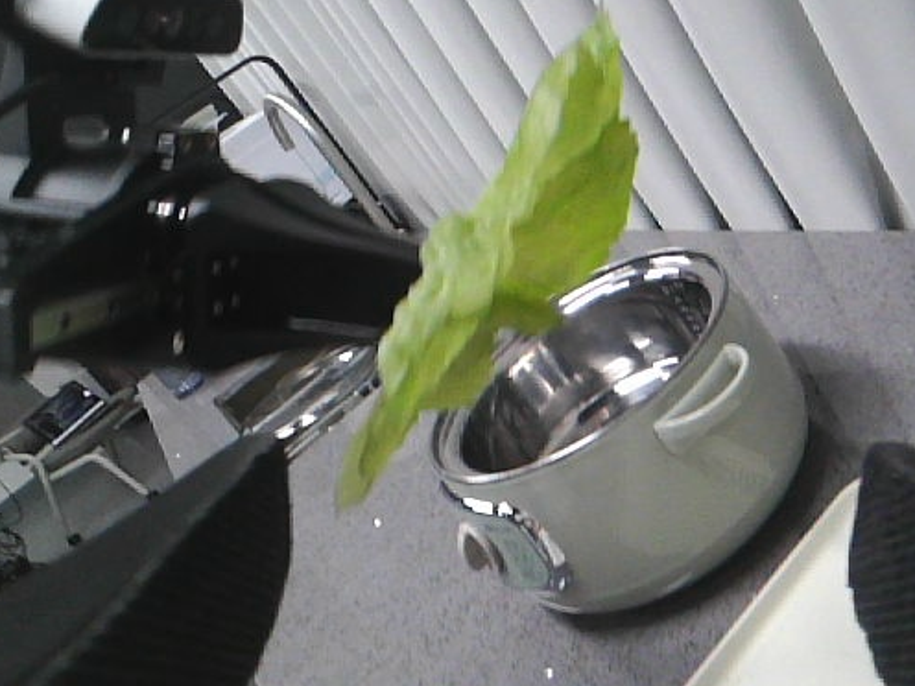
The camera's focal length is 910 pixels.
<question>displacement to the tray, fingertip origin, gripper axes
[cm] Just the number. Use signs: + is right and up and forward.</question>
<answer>11.3, -29.5, 26.9</answer>
